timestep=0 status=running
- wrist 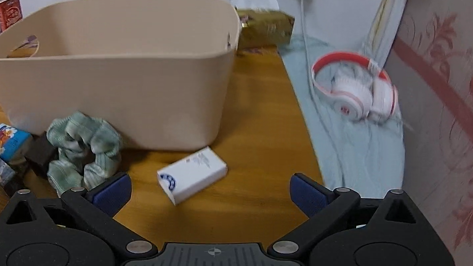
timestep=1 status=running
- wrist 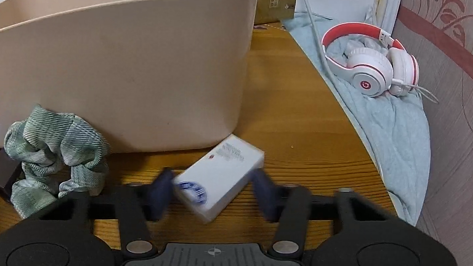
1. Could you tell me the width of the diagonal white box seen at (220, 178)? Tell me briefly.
To grasp the diagonal white box seen at (220, 178), the gripper must open about 3.3 centimeters.
